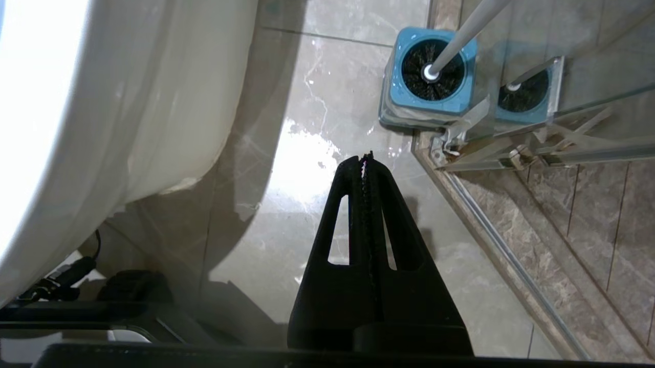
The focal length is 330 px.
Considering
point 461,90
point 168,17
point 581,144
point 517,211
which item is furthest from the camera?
point 517,211

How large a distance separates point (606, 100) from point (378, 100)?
1.310 feet

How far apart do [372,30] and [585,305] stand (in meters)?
0.57

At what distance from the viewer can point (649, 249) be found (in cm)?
53.7

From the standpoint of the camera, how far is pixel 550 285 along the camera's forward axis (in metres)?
0.52

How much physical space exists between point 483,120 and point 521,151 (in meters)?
0.09

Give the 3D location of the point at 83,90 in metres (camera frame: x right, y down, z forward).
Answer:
(-0.139, -0.053, 0.184)

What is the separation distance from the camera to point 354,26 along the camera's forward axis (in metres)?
0.56

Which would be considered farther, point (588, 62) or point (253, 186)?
point (253, 186)

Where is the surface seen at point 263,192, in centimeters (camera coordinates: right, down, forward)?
(-11.2, 1.6, 57.4)

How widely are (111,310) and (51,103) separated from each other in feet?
1.00

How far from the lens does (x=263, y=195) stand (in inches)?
22.60

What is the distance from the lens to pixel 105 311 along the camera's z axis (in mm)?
379

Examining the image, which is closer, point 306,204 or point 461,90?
point 461,90

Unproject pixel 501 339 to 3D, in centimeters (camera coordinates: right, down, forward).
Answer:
(29.9, 26.8, 55.4)

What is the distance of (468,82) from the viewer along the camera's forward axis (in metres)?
0.38

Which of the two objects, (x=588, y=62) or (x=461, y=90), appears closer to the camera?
(x=588, y=62)

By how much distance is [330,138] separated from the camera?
0.57 metres

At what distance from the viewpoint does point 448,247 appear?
55.6 centimetres

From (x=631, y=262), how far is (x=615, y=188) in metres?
0.13

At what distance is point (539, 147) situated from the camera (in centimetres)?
24.6

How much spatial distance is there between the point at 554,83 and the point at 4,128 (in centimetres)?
34.5

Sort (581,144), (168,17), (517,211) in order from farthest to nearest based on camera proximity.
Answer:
1. (517,211)
2. (168,17)
3. (581,144)
